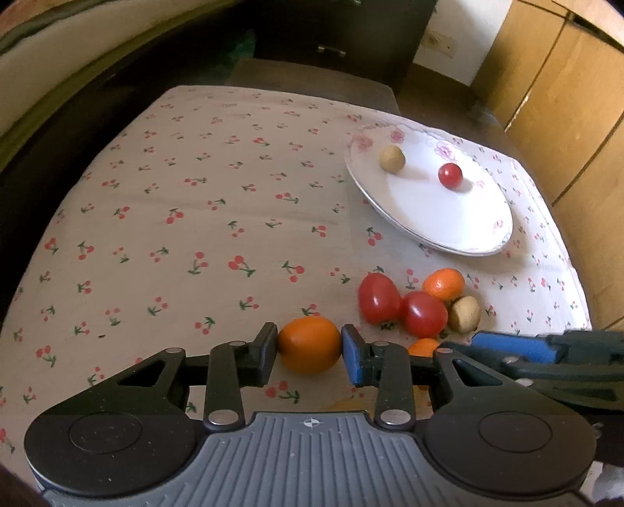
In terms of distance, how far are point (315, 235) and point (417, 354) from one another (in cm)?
11.8

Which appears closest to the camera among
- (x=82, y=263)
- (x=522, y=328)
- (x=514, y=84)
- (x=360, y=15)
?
(x=82, y=263)

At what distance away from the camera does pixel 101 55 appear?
202 millimetres

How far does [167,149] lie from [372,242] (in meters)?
0.218

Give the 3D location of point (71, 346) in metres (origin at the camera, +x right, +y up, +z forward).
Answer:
(-0.156, -0.054, 0.137)

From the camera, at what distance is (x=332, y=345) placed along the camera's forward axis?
0.461 feet

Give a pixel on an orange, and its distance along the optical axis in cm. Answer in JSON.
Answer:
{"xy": [309, 344], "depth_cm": 13.8}

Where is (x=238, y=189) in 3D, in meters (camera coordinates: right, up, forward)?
(-0.062, 0.063, 0.239)

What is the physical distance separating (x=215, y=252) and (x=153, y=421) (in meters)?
0.158

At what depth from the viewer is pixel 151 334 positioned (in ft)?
0.522

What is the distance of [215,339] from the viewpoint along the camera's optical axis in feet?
0.553

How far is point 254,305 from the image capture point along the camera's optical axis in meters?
0.187

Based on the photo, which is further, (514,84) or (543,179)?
(514,84)

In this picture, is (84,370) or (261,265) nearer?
(84,370)

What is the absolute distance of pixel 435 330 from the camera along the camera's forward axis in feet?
0.597

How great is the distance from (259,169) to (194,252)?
0.107 metres

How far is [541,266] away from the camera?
0.269m

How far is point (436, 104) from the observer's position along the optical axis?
1.112 metres
